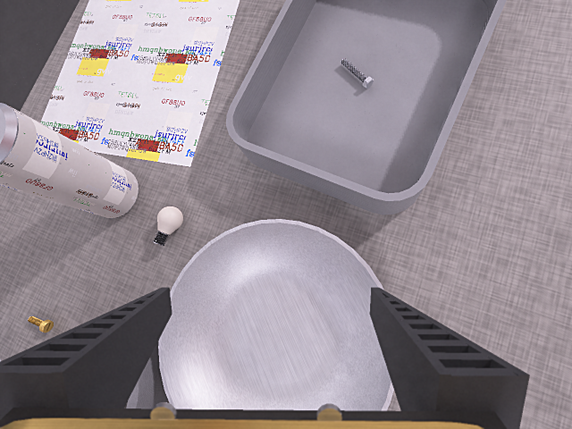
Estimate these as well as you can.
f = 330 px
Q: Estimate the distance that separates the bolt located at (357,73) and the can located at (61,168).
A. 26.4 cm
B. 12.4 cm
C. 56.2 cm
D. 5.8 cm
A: A
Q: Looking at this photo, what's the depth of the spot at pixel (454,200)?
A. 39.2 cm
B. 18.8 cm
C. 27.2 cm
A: C
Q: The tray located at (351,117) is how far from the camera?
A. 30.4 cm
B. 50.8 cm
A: A
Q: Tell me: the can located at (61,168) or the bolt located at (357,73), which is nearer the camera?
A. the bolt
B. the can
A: B
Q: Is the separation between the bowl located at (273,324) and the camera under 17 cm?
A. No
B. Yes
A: A
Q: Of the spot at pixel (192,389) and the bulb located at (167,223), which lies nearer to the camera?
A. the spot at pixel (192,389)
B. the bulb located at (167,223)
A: A
